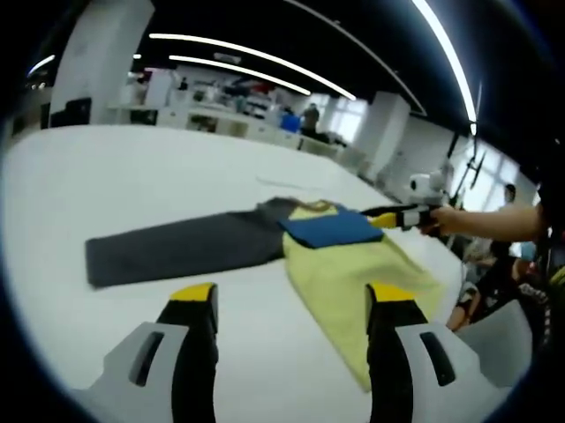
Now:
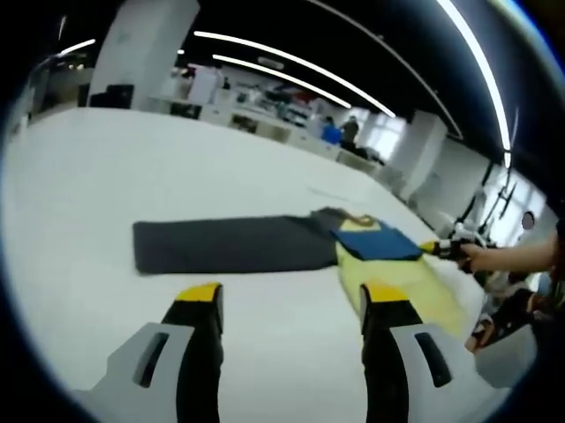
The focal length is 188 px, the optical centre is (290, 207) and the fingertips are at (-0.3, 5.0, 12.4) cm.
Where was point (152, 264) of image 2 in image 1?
[105, 277]
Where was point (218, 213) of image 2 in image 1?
[166, 218]
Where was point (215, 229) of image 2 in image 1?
[162, 235]
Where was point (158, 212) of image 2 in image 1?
[108, 226]
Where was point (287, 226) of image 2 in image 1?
[230, 222]
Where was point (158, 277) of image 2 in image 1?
[111, 289]
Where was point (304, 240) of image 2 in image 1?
[247, 235]
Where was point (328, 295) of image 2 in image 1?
[277, 289]
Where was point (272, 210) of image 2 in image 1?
[220, 207]
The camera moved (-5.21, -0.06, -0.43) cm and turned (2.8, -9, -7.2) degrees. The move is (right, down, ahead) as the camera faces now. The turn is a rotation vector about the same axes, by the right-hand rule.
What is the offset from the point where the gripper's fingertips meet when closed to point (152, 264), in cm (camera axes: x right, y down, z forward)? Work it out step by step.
Same point in image 1: (105, 277)
Lens distortion: too large to triangulate
Depth by eye ~ 16.4 cm
Right of the camera ~ -15.7 cm
Down from the camera ~ 6.5 cm
From the fingertips = (right, down, depth) - fingertips = (-15.7, 6.5, 16.4) - (-0.3, 5.0, 12.4) = (-15.4, 1.5, 4.0) cm
Between the fingers? no
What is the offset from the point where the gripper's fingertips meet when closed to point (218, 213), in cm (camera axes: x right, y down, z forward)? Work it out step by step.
Same point in image 1: (166, 218)
Lens distortion: too large to triangulate
Depth by eye ~ 29.7 cm
Right of the camera ~ -12.0 cm
Down from the camera ~ 1.0 cm
From the fingertips = (right, down, depth) - fingertips = (-12.0, 1.0, 29.7) - (-0.3, 5.0, 12.4) = (-11.7, -4.0, 17.3) cm
Between the fingers? no
